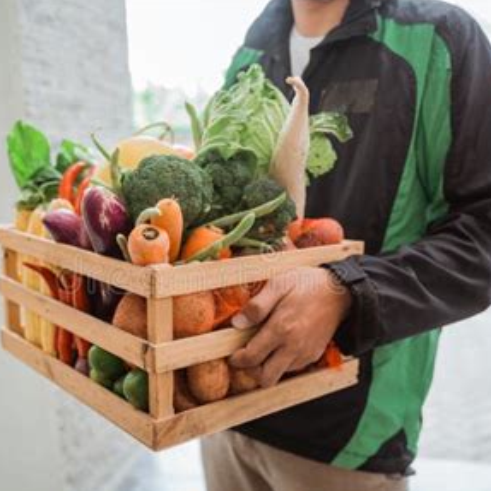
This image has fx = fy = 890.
**Question:** Tell me if the broccoli floret at (168, 187) would slide into a 4.7 cm opening without touching the sides.
**Answer:** no

**Question:** length the wooden crate at (158, 336) please
**Answer:** Approximately 43.9 cm.

**Question:** How far does the broccoli floret at (168, 187) sit from the wooden crate at (158, 336)?
**Answer:** About 18.2 cm, straight-line.

**Question:** How far away from the viewer does the jacket sleeve at (466, 223) sit?
**Answer:** 130.4 cm from the camera.

